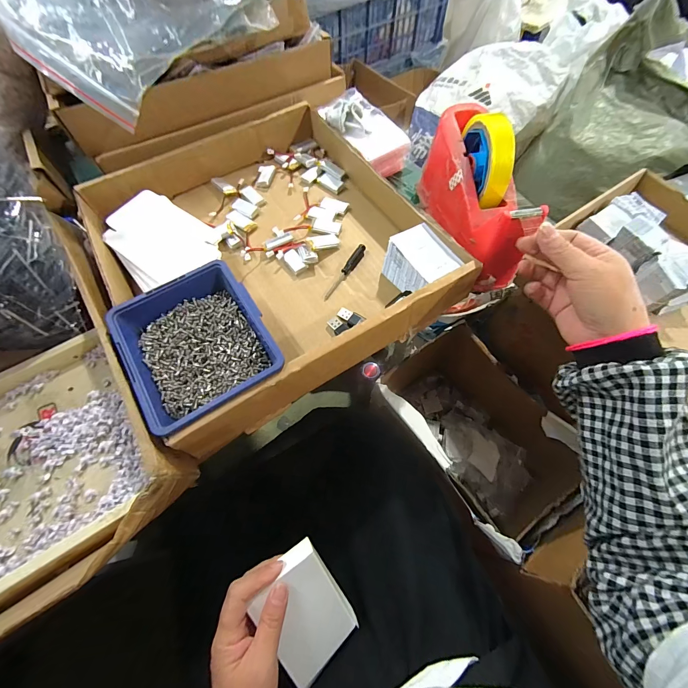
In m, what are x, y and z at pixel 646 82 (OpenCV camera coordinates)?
(0.809, -0.700, 0.855)

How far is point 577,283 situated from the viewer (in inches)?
10.31

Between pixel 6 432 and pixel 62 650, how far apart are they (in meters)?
0.935

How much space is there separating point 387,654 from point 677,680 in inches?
8.64

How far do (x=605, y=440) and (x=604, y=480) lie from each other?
0.103 ft

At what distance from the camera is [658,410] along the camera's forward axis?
0.216 meters

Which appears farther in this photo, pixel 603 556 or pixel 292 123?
pixel 292 123

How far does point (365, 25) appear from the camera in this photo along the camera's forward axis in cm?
113.0

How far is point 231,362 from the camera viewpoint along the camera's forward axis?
313 mm

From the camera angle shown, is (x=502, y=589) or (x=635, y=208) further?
(x=502, y=589)

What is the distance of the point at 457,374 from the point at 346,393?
1.224ft

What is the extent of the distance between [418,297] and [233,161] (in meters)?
0.366

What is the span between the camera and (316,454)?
63.4 cm

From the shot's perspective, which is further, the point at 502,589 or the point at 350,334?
the point at 502,589

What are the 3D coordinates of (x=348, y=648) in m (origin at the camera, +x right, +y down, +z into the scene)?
(0.005, 0.310, 0.326)

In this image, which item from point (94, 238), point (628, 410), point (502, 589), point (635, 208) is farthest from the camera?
point (502, 589)

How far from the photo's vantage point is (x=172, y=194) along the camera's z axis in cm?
46.6

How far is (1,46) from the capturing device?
38.9 cm

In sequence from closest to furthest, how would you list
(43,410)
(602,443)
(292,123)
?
(602,443)
(43,410)
(292,123)

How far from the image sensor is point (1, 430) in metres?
0.314

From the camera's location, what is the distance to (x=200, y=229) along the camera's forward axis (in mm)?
388

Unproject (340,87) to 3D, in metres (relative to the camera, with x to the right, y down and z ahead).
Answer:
(-0.005, -0.405, 0.505)

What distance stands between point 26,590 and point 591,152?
1.327m
